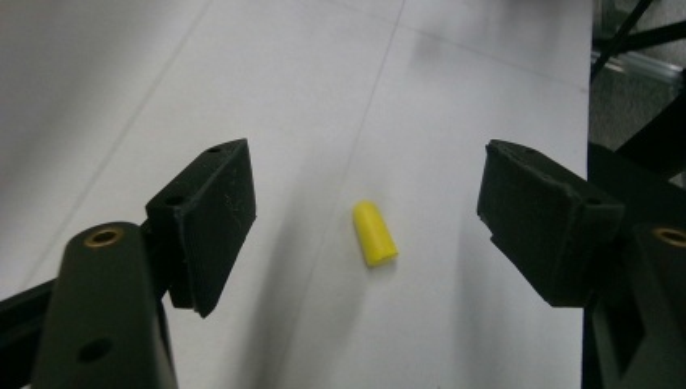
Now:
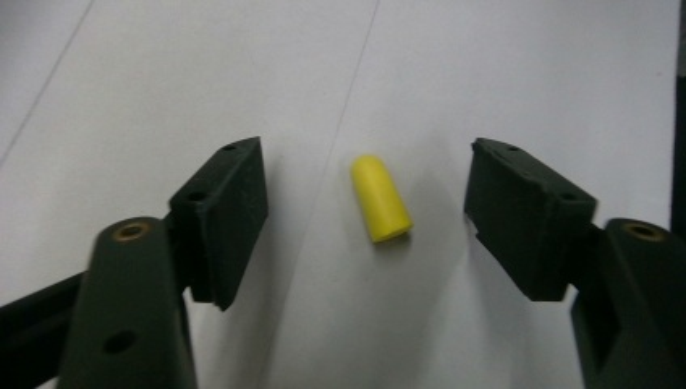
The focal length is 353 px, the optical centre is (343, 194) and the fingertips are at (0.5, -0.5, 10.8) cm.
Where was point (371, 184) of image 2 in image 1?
[368, 222]
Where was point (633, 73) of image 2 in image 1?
[558, 149]
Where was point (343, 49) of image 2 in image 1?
[348, 121]
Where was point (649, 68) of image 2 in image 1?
[568, 146]
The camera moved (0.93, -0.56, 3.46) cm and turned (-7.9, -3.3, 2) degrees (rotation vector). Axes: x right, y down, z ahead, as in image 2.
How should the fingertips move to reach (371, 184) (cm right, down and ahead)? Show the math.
Same point in image 1: (368, 222)
Lens distortion: small
With the camera's turn undone = (368, 222) rotated by (7.9, 3.3, -2) degrees = (389, 172)
Shift in x = 389 − 371 = 18 px
Pixels from centre = 389 − 343 = 46 px
Depth = (focal length × move right − pixels from centre × move ahead) / shift = (353 × 0.93 − 46 × 3.46) / 18 = (328.29 − 159.16) / 18 = 169.13 / 18 = 9.4 cm
Right of the camera = (x − centre x) × depth / focal length = (371 − 343) × 9.4 / 353 = 0.7 cm
Down from the camera = (y − centre y) × depth / focal length = (184 − 194) × 9.4 / 353 = -0.3 cm
Offset = (right, down, depth) − fingertips = (0.7, -0.3, 9.4) − (0.5, -0.5, 10.8) = (0.2, 0.2, -1.4) cm
Between the fingers? yes
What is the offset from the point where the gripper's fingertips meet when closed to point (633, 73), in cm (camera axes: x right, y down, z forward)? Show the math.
Same point in image 1: (558, 149)
Lens distortion: small
With the camera's turn undone = (558, 149) rotated by (7.9, 3.3, -2) degrees = (591, 87)
Shift in x = 591 − 633 = -42 px
Pixels from centre = 591 − 343 = 248 px
Depth = (focal length × move right − pixels from centre × move ahead) / shift = (353 × 0.93 − 248 × 3.46) / (-42) = (328.29 − 858.08) / (-42) = -529.79 / (-42) = 12.6 cm
Right of the camera ≈ 10.5 cm
Down from the camera ≈ -4.4 cm
Offset = (right, down, depth) − fingertips = (10.5, -4.4, 12.6) − (0.5, -0.5, 10.8) = (10.0, -3.9, 1.8) cm
Between the fingers? no
